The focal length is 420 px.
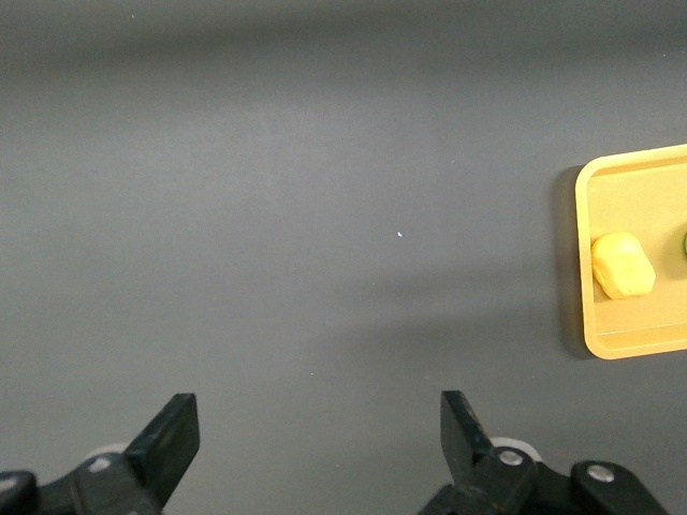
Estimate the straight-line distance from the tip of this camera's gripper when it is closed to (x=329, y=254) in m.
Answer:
0.397

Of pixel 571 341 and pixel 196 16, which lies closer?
pixel 196 16

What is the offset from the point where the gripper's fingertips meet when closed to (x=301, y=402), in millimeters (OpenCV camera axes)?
(-54, 137, 424)

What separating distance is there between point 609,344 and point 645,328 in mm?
62

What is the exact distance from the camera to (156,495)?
0.121 metres

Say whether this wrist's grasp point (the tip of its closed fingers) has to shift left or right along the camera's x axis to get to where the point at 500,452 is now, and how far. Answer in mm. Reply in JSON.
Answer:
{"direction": "right", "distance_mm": 50}

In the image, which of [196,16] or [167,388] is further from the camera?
[167,388]

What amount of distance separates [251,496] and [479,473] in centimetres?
61.4

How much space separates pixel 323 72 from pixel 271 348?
14.52 inches

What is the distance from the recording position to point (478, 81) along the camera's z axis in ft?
1.705

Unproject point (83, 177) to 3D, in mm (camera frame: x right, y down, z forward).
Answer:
(-344, -110, 539)

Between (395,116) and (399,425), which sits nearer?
(395,116)

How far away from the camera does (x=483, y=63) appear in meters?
0.517

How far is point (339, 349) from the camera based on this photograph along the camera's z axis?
1.887 feet

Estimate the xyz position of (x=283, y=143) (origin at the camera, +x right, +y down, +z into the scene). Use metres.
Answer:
(-0.081, -0.152, 0.532)

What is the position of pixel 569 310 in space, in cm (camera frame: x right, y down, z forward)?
(30.5, 6.6, 56.6)

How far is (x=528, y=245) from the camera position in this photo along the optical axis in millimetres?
552

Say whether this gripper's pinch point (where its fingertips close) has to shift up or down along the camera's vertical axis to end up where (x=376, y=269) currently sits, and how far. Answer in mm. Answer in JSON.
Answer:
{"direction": "up", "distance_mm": 52}

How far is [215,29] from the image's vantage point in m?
0.511

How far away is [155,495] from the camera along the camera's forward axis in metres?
0.120

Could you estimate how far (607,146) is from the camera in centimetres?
53.2

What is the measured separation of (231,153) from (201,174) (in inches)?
1.88

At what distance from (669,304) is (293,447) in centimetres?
55.9

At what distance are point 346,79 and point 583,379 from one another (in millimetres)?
520

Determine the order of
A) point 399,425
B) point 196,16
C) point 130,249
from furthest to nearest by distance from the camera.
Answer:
point 399,425 > point 130,249 > point 196,16

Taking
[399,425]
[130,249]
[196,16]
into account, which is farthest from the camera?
[399,425]

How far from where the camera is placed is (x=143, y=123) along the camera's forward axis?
52.8 centimetres
